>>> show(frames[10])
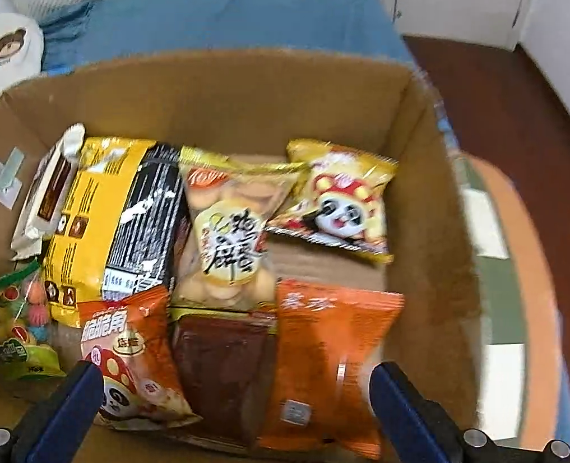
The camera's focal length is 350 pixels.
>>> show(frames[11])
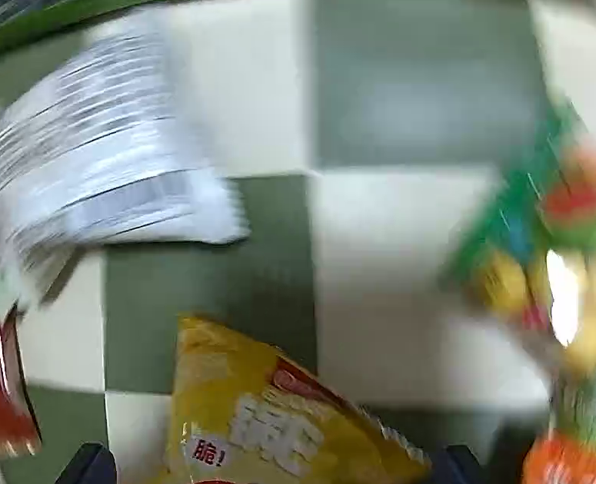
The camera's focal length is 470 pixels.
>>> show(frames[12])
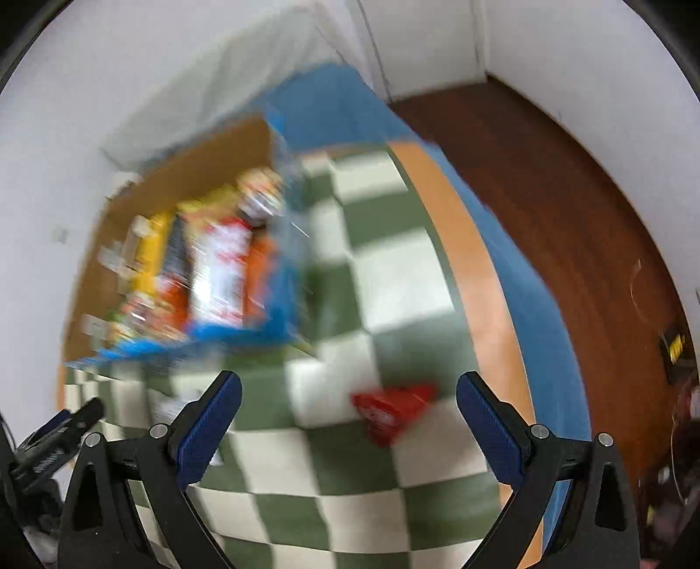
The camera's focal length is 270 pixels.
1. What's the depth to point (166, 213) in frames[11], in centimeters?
15.1 cm
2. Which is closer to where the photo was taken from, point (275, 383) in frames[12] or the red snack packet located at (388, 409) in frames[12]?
the red snack packet located at (388, 409) in frames[12]
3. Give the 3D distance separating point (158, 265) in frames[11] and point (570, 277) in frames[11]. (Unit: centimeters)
13.5 cm
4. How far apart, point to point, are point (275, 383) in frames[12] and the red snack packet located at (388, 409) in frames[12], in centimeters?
11.2 cm
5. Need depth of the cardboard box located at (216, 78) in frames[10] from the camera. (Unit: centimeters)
22.5 cm
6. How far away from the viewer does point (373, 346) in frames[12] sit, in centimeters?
23.0 cm
